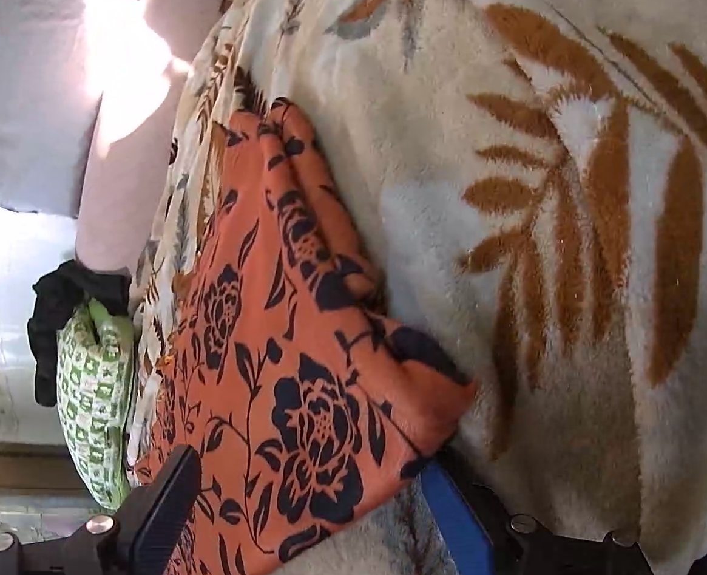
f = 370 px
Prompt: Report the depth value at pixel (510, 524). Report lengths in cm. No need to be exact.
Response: Around 7 centimeters.

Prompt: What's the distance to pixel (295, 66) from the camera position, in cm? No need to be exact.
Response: Roughly 25 centimeters from the viewpoint.

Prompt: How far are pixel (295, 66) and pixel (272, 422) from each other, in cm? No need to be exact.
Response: Looks like 25 centimeters.

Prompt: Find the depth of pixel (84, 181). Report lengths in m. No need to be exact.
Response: I'd say 0.61 meters.

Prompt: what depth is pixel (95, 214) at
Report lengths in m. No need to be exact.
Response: That's 0.61 meters.

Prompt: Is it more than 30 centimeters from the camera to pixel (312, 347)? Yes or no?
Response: no

